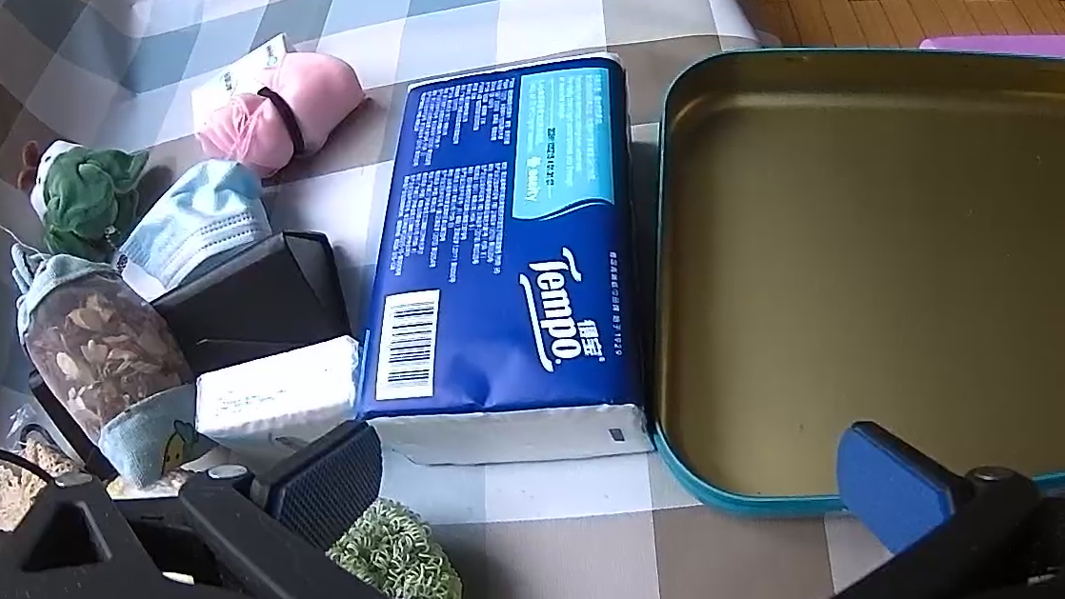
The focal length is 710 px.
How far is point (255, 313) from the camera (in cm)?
26.4
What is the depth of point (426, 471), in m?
0.259
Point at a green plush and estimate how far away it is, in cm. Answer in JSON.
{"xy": [87, 194], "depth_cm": 31.9}
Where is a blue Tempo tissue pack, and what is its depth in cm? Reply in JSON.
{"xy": [512, 252], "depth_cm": 23.6}
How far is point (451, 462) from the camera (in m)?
0.254
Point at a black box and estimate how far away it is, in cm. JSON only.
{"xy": [253, 300], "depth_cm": 26.2}
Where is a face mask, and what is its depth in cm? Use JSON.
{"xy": [202, 221], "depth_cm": 29.0}
